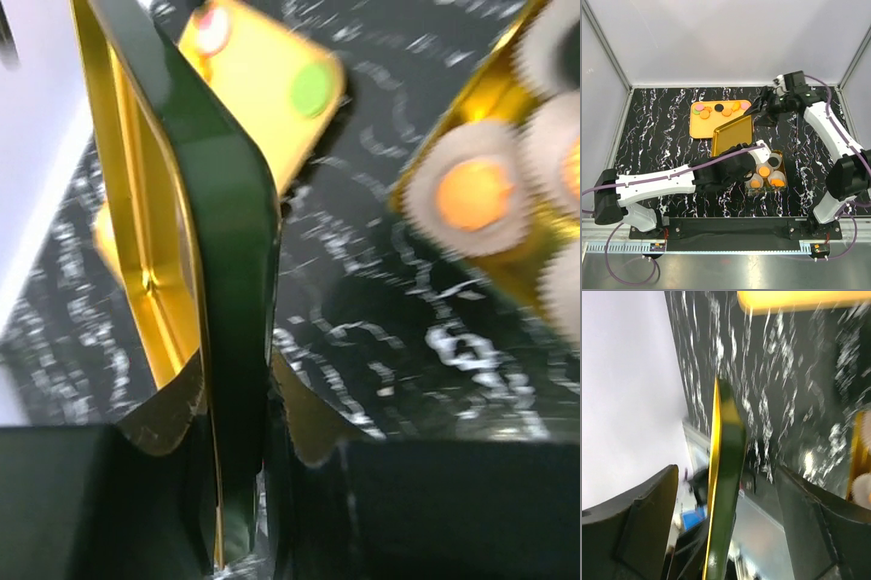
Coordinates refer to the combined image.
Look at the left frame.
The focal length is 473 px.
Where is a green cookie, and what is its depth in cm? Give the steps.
Location: (313, 87)
Opposite edges: (295, 107), (330, 72)
Apparent span = sqrt((330 - 295)**2 + (107 - 72)**2) = 49 px
True span ~ 3.9 cm
Distance = focal length * true span / apparent span = 473 * 3.9 / 49 = 37.6 cm
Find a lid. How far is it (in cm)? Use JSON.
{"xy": [229, 242], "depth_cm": 7.1}
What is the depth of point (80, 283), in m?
0.63
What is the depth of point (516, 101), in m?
0.28
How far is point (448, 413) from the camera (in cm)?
31.3
